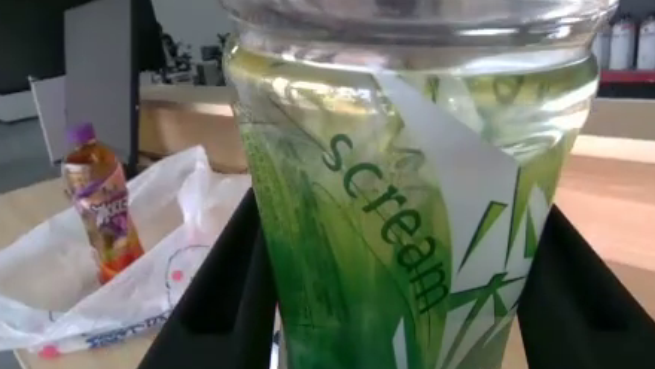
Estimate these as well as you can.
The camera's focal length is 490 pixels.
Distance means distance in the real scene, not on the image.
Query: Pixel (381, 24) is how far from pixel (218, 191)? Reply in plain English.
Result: The distance from pixel (218, 191) to pixel (381, 24) is 585 mm.
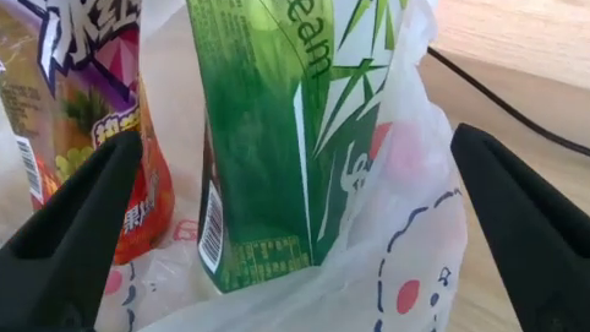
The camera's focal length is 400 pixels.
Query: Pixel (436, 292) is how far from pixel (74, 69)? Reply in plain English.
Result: The distance from pixel (74, 69) to pixel (436, 292) is 144 mm.
